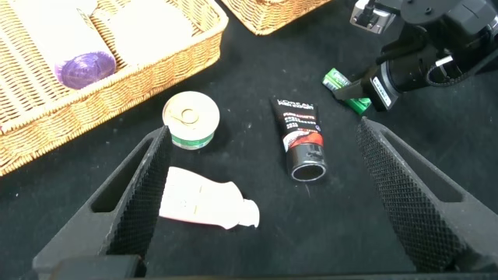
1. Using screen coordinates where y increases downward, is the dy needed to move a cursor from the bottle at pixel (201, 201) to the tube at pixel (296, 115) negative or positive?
negative
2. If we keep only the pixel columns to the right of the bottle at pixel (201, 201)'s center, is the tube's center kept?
yes
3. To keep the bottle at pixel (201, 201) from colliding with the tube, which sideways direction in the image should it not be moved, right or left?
right
